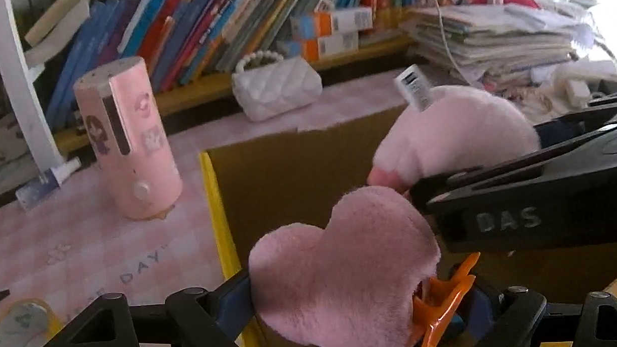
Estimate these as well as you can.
### If I tell someone standing where the camera is to look right of the pink cylinder at pixel (128, 146) to find the white quilted purse, is that correct advice?
Yes.

### If this scene were split into depth-ordered layers for compositing, would the layer for the pink cylinder at pixel (128, 146) sit above the layer for the pale plush?
No.

### If someone pokes the left side of the pale plush from the camera's perspective, does it slide farther or closer with respect to the darker pink plush toy?
Farther.

### If I flick the pale plush sideways toward whichever left-or-right border of the image is farthest, does it go left or right?
Left.

### Lowering the maximum range of a depth filter until one of the white quilted purse or the pink cylinder at pixel (128, 146) is dropped, which goes first?
The white quilted purse.

### Which would use up less space in a suitcase: the white quilted purse or the darker pink plush toy?
The darker pink plush toy.

